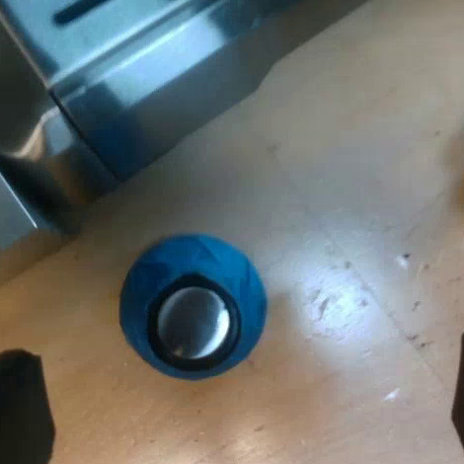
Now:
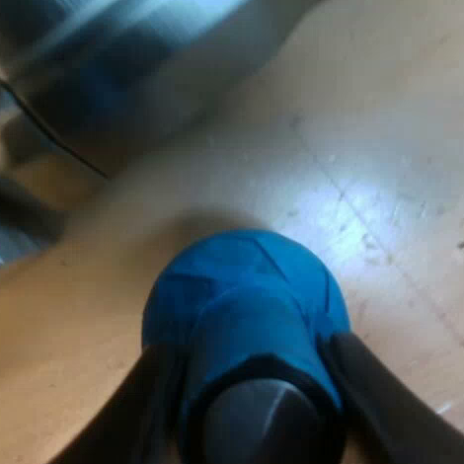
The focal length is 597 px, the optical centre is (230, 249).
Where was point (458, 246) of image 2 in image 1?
[404, 256]
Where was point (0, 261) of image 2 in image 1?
[36, 227]
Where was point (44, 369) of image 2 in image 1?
[54, 344]
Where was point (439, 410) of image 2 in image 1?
[389, 396]
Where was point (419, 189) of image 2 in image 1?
[371, 208]
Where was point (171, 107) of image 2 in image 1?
[172, 124]
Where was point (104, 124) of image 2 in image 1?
[120, 130]
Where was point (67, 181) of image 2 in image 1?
[88, 176]
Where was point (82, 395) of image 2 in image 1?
[84, 368]
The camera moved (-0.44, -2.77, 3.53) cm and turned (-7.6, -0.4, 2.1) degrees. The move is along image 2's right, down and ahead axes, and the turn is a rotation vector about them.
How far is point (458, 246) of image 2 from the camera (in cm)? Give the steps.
Same point in image 1: (404, 256)
Lens distortion: small
Corrected for the turn = (404, 256) rotated by (7.6, 0.4, -2.1) degrees = (409, 170)
Parallax in y = 170 − 246 = -76 px
Pixels from centre = 170 − 249 = -79 px
Depth = (focal length × move down − pixels from centre × move ahead) ÷ parallax = (597 × (-2.77) − (-79) × 3.53) ÷ (-76) = (-1653.69 − (-278.87)) ÷ (-76) = -1374.82 ÷ (-76) = 18.1 cm
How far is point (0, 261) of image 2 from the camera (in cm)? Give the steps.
Same point in image 1: (36, 227)
Lens distortion: small
Corrected for the turn = (36, 227) rotated by (7.6, 0.4, -2.1) degrees = (36, 154)
Parallax in y = 154 − 261 = -107 px
Pixels from centre = 154 − 249 = -95 px
Depth = (focal length × move down − pixels from centre × move ahead) ÷ parallax = (597 × (-2.77) − (-95) × 3.53) ÷ (-107) = (-1653.69 − (-335.35)) ÷ (-107) = -1318.34 ÷ (-107) = 12.3 cm
